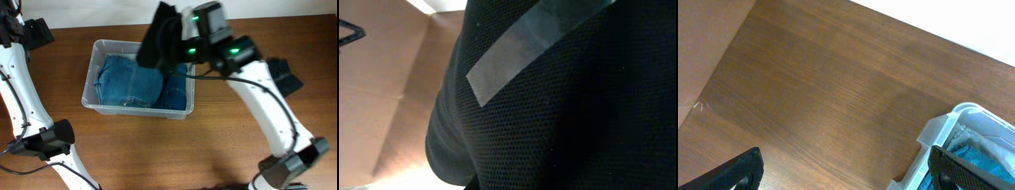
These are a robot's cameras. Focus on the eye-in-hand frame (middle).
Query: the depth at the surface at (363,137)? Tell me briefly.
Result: Depth: 0.714 m.
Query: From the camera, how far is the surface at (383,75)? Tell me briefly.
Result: 0.726 m from the camera.
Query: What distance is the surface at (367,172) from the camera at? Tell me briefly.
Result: Looks like 0.748 m.
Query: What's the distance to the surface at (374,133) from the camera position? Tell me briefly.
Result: The camera is 0.742 m from the surface at (374,133).
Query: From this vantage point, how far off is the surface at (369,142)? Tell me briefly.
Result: Somewhere near 0.731 m.
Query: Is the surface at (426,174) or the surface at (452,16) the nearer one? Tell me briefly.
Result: The surface at (426,174) is nearer the lens.
